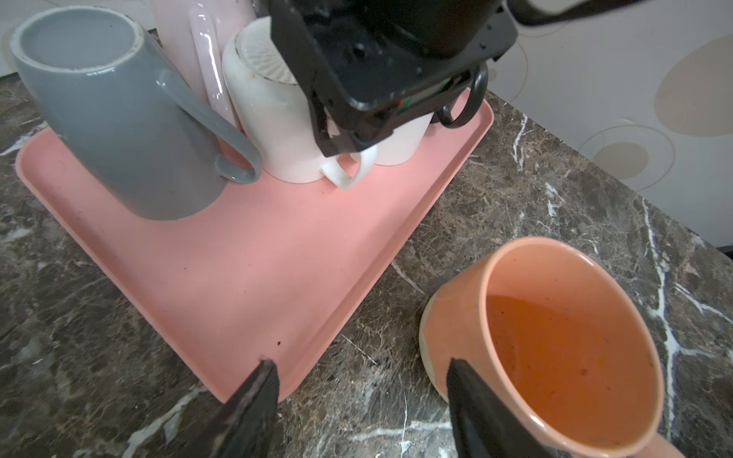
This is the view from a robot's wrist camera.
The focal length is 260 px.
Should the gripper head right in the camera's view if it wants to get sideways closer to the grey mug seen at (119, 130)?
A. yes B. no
B
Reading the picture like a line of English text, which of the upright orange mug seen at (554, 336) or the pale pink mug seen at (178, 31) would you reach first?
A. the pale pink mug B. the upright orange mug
A
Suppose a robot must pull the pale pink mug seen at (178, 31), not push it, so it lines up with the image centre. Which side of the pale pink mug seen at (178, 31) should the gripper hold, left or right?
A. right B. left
A
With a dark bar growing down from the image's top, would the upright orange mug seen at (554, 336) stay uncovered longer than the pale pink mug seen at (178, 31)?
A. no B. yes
B
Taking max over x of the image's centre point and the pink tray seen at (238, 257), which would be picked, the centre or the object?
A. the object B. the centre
B
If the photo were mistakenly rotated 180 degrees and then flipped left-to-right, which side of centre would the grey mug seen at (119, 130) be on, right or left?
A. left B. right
A
